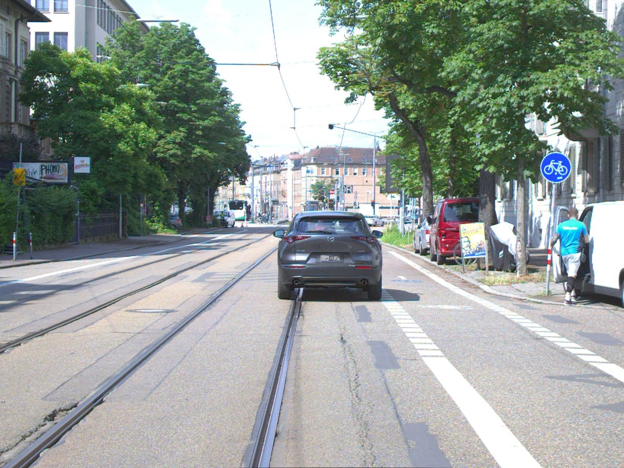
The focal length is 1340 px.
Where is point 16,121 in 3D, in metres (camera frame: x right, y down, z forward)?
(-15.97, -6.05, 72.32)

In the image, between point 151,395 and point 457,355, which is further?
point 457,355

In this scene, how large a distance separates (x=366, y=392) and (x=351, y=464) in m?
3.24

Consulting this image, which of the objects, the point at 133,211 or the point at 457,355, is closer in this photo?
the point at 457,355

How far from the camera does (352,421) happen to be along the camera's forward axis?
378 inches

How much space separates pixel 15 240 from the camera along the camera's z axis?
4791 centimetres

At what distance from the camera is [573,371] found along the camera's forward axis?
1305 cm

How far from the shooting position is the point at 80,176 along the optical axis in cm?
6348

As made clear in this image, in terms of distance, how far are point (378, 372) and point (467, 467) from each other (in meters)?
4.66

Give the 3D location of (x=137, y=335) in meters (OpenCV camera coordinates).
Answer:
(-2.10, 1.21, 16.08)

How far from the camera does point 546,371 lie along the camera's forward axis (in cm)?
1304

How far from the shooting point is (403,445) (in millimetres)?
8696

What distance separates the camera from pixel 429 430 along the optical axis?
9.28 meters

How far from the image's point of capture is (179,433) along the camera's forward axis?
30.0ft

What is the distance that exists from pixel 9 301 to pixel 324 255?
5.28 meters

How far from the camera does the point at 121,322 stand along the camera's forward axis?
58.2 feet

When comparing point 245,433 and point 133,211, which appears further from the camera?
point 133,211

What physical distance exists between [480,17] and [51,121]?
39724 millimetres

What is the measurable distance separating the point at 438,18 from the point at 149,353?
24.7m

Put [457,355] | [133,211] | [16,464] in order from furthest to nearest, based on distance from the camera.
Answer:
[133,211] → [457,355] → [16,464]

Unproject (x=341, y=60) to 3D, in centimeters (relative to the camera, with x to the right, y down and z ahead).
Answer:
(117, -682, 5287)

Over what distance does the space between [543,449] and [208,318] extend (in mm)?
10482

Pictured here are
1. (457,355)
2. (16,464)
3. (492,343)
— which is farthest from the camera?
(492,343)
